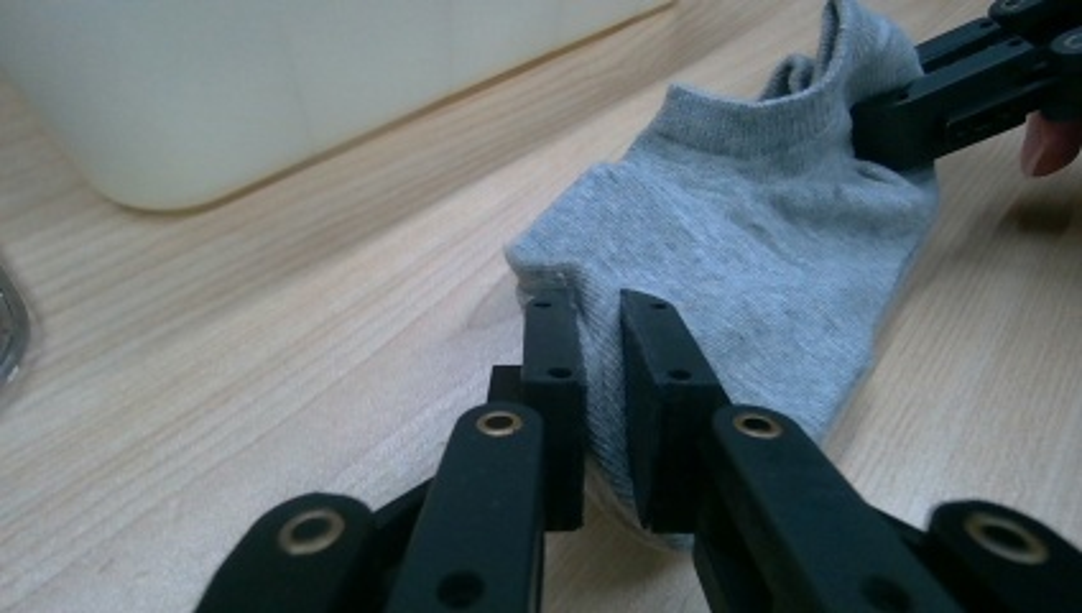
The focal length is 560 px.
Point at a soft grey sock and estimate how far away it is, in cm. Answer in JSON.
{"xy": [741, 223], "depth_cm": 13.5}
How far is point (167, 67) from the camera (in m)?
0.133
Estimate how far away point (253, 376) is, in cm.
13.3
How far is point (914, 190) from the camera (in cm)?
14.9
